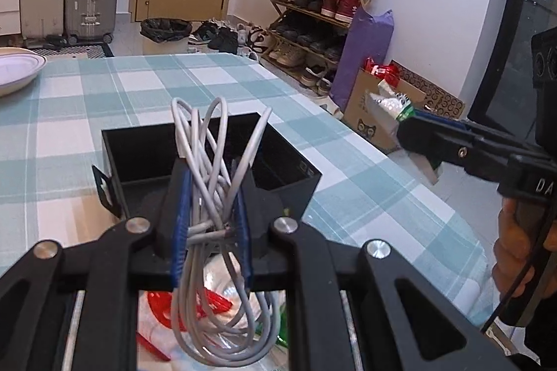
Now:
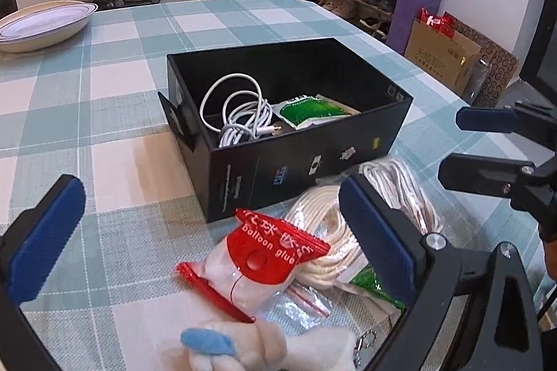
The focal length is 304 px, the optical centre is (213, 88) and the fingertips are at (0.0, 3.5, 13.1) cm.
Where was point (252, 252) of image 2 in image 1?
[166, 306]
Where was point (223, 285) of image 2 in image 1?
[144, 330]
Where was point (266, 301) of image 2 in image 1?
[180, 343]
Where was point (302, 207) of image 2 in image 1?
[210, 273]
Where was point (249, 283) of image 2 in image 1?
[165, 329]
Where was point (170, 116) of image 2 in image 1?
[101, 187]
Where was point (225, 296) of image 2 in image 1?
[146, 338]
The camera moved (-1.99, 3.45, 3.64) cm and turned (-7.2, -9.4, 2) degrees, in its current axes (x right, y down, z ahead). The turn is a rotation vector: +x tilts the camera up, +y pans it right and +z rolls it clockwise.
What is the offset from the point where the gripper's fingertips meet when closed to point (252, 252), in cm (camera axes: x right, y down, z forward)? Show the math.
Same point in image 1: (166, 306)
Lens distortion: too large to triangulate
Depth ≈ 15.2 cm
Right of the camera ≈ 2.2 cm
Down from the camera ≈ 9.2 cm
From the fingertips = (right, down, depth) − fingertips = (2.2, 9.2, 15.2) − (0.0, 3.5, 13.1) = (2.2, 5.7, 2.1) cm
Would closing now pinch that exact spot? no
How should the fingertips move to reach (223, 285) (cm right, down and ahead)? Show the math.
Same point in image 1: (144, 330)
Lens distortion: too large to triangulate
Depth ≈ 14.2 cm
Right of the camera ≈ 0.5 cm
Down from the camera ≈ 10.8 cm
From the fingertips = (right, down, depth) − fingertips = (0.5, 10.8, 14.2) − (0.0, 3.5, 13.1) = (0.5, 7.3, 1.1) cm
Would closing now pinch that exact spot? no
